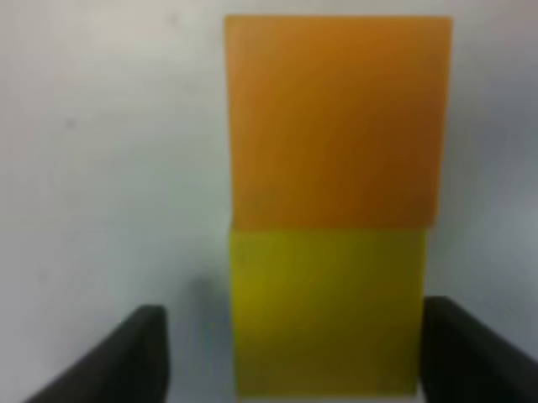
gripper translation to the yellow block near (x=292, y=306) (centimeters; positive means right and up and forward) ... [+0.2, +1.0, -0.6]
